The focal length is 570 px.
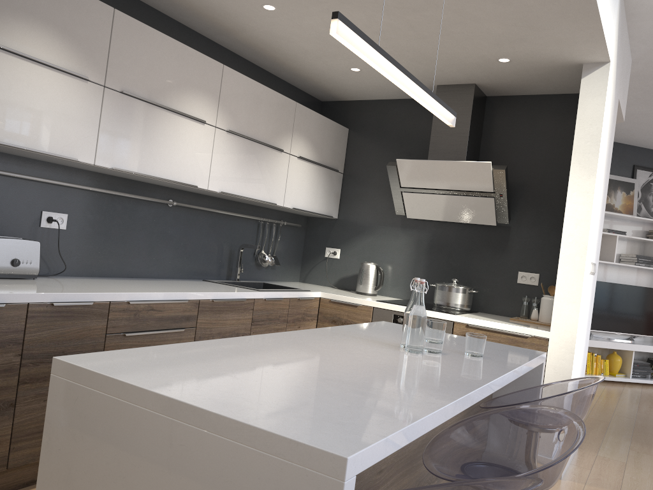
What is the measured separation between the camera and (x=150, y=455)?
45.2 inches

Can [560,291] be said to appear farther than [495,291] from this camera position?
No

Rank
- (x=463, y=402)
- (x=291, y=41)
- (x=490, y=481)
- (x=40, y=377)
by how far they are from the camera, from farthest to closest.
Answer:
1. (x=291, y=41)
2. (x=40, y=377)
3. (x=463, y=402)
4. (x=490, y=481)

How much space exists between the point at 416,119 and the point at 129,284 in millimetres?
2687

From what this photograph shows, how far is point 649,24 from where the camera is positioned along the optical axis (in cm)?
391

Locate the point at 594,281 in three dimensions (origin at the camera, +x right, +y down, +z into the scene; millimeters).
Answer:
(1833, 251, 3874)

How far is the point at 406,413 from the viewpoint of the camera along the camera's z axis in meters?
1.23

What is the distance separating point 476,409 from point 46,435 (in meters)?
1.66

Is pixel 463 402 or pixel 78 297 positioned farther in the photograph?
pixel 78 297

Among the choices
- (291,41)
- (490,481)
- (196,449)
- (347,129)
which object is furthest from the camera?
(347,129)

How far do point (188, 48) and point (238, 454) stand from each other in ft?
9.14

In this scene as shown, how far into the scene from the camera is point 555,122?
408 cm

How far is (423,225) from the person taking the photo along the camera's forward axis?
4544 mm

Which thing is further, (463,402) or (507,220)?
(507,220)

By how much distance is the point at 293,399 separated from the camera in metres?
1.23

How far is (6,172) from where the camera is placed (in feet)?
8.96

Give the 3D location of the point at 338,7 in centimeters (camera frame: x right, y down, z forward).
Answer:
(7, -130, 310)

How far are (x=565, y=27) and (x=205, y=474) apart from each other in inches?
114

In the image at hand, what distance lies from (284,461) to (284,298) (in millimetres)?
2909

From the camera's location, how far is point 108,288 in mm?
2806

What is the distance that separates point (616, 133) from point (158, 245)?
18.8 feet

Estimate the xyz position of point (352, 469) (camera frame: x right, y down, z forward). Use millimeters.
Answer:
(44, 374, 941)

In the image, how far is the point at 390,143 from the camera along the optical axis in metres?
4.74
